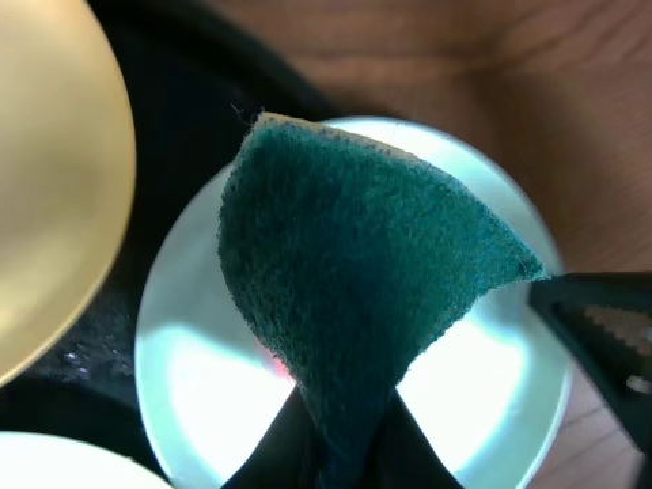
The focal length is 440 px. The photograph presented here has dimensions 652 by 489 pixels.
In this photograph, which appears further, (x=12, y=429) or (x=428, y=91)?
(x=428, y=91)

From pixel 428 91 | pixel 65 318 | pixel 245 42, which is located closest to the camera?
pixel 65 318

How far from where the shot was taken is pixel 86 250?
166mm

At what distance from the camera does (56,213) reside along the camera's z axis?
0.166 meters

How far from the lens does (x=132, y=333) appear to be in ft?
0.579

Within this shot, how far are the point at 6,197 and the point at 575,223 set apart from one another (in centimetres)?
30.9

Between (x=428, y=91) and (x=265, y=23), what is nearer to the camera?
(x=265, y=23)

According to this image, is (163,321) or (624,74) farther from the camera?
(624,74)

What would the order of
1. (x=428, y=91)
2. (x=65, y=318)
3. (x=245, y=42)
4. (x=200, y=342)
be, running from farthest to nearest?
(x=428, y=91) > (x=245, y=42) > (x=200, y=342) > (x=65, y=318)

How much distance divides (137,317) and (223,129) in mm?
88

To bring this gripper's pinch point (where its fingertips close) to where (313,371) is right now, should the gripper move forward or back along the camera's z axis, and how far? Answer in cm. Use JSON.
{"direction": "back", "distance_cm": 2.4}

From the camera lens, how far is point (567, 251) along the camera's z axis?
283mm

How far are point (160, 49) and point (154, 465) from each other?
170 mm

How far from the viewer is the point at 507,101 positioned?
0.273 metres

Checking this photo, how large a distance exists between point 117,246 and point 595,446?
309mm

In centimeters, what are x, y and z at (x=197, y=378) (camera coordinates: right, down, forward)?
(-5.1, 5.3, 17.7)

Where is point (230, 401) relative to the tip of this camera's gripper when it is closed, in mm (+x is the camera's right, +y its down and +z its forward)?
(-42, 30, 86)

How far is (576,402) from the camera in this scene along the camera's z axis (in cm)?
27.6

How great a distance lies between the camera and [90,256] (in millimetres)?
166

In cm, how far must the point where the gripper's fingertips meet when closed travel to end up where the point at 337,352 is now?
2.9

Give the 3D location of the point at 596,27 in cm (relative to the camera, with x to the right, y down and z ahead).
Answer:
(20.2, -16.2, 31.8)

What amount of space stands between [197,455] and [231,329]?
4.9 cm

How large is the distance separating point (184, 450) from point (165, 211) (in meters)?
0.094

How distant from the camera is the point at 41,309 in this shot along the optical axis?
161mm

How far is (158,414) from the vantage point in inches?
6.48

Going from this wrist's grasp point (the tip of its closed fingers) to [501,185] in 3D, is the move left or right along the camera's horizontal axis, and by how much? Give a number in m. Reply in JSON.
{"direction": "right", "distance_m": 0.077}

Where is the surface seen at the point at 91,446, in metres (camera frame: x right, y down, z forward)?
(-0.079, 0.068, 0.152)
